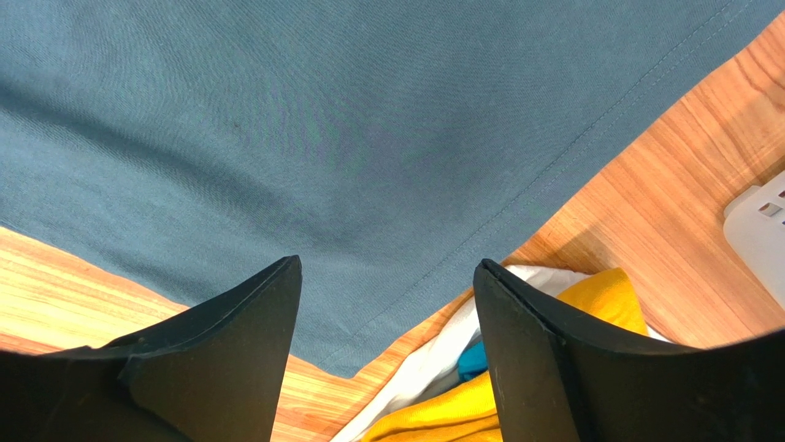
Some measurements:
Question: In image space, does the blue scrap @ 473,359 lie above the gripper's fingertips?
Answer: No.

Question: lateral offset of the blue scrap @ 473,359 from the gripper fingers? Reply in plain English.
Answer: To line the gripper up with the blue scrap @ 473,359, it needs to move 4.7 cm right.

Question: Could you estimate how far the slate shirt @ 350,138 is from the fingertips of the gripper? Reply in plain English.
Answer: The separation between the fingertips and the slate shirt @ 350,138 measures 5.4 cm.

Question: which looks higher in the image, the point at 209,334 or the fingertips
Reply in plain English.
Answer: In the image, the fingertips appear higher than the point at 209,334.

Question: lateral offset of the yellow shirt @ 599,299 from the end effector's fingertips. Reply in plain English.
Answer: I need to move sideways to line up with the yellow shirt @ 599,299, and the move is 10.2 cm right.

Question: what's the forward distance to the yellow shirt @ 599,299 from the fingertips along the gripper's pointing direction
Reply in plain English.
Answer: Measured along the approach axis, the fingertips are short of the yellow shirt @ 599,299 by 0.8 cm.

